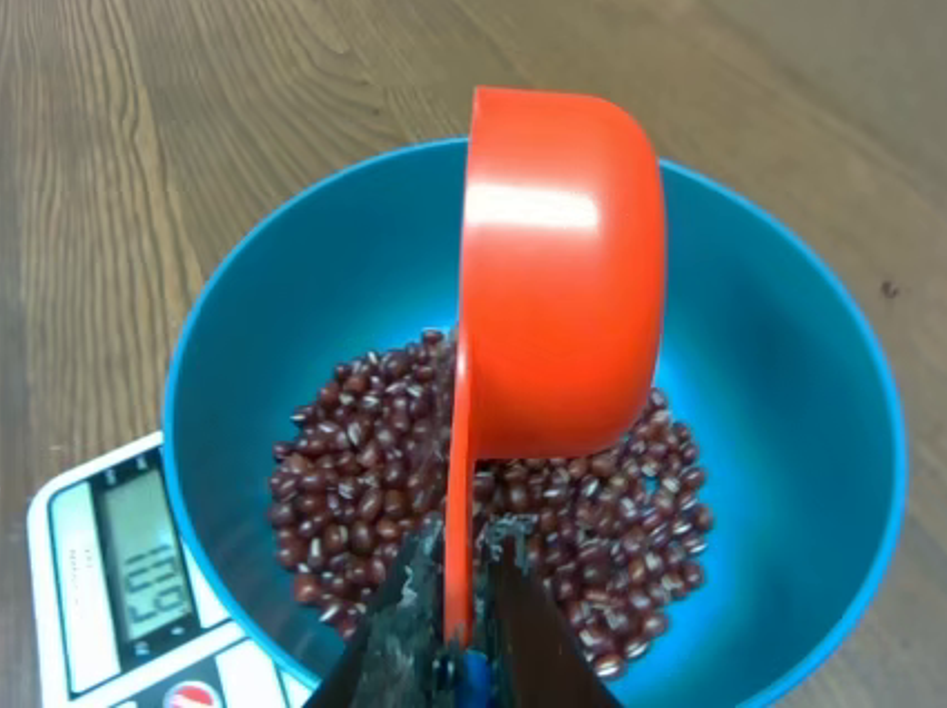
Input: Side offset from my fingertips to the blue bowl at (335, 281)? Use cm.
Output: My estimate is 4.5 centimeters to the left.
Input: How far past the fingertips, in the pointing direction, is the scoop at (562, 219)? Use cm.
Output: It's 2.1 centimeters.
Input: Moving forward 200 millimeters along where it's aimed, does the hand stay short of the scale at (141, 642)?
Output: Nope.
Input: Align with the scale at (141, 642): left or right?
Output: My answer: left.
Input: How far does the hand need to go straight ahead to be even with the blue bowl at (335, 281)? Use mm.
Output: 133 millimeters more.
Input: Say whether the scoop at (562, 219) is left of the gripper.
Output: Nope.
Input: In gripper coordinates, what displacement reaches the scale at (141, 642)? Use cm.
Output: The gripper should go 9.7 centimeters to the left, 10.1 centimeters down and 7.3 centimeters forward.
